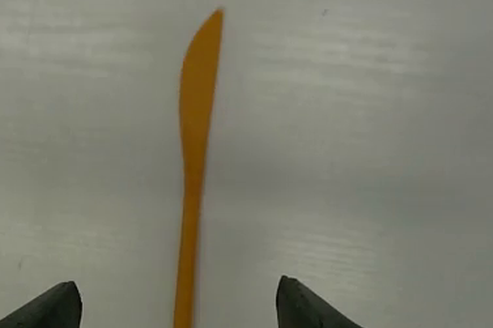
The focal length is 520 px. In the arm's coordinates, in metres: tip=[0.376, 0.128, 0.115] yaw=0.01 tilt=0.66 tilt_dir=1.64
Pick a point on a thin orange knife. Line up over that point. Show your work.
Thin orange knife: at (200, 64)
Going straight down, the gripper lands at: (194, 219)
Gap right in the picture ≈ 0.004 m
Gap up in the picture ≈ 0.069 m
Picture right, in the arm's axes = (cos(yaw), sin(yaw)) = (cos(0.01), sin(0.01)) = (1.000, 0.010)
Picture up, in the arm's axes = (-sin(yaw), cos(yaw)) = (-0.010, 1.000)
Move = gap right × picture right + gap up × picture up = 0.004 × (1.000, 0.010) + 0.069 × (-0.010, 1.000) = (0.003, 0.069) m
New position = tip + move = (0.376, 0.128) + (0.003, 0.069) = (0.379, 0.197) m
Length of the move = √(0.003² + 0.069²) = 0.069 m
Lined up before moving (within 0.02 m)? 0.069 ≥ 0.02, so no
